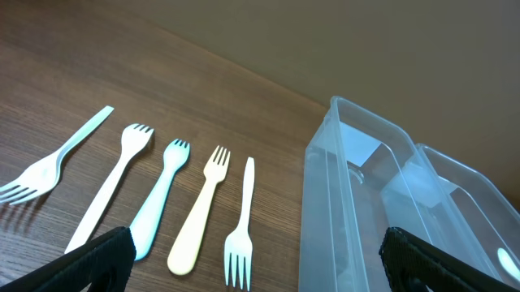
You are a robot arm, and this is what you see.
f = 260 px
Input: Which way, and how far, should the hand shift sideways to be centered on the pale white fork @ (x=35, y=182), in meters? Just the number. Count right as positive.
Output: -0.184
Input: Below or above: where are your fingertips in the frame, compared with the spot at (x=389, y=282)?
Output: above
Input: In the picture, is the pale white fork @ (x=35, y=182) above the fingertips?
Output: yes
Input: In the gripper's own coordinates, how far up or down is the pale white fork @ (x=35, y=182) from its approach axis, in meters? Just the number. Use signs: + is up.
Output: -0.049
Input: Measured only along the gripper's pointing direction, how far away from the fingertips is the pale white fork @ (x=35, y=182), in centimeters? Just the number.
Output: 10.7
